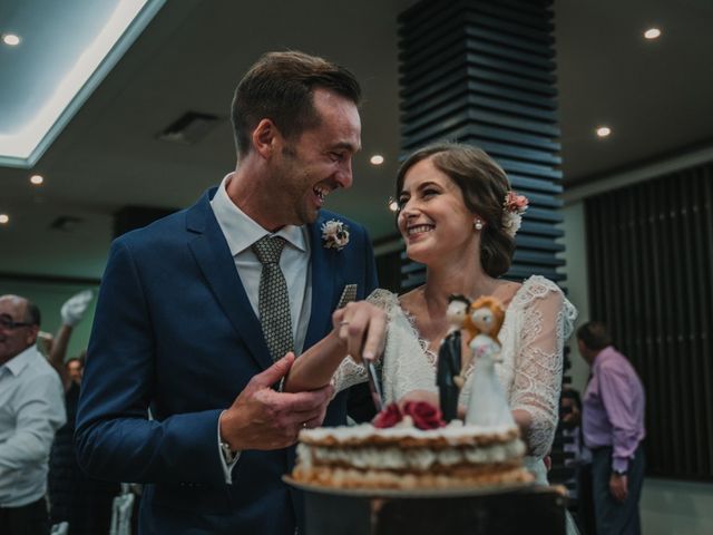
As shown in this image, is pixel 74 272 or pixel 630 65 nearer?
pixel 630 65

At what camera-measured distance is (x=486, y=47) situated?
15.9ft

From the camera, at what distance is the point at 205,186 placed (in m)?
9.73

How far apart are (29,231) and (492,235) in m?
10.7

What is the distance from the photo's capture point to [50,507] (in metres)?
6.49

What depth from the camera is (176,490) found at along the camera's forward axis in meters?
1.78

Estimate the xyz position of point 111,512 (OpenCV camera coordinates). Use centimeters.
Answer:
(-174, 174, 641)

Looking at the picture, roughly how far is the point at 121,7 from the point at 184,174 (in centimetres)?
323

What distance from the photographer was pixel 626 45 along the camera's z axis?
237 inches

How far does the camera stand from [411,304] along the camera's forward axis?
227 centimetres

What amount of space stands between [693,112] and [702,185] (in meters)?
1.20

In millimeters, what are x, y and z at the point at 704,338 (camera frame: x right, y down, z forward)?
(3221, 655, 8336)

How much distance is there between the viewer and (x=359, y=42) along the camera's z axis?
19.6 feet

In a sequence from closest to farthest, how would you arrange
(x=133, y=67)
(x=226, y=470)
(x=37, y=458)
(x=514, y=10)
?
1. (x=226, y=470)
2. (x=37, y=458)
3. (x=514, y=10)
4. (x=133, y=67)

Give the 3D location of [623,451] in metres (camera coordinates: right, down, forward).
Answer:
(1.91, 1.32, 6.45)

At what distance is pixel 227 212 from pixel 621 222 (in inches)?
313

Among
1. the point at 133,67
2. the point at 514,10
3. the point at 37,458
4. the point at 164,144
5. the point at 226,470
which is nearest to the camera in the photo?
the point at 226,470

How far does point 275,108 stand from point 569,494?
3888mm

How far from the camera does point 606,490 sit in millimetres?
6676

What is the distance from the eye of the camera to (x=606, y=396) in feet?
21.7

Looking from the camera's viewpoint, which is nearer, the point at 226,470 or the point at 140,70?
the point at 226,470

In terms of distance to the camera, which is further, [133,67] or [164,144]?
[164,144]

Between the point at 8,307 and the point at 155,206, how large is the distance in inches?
236
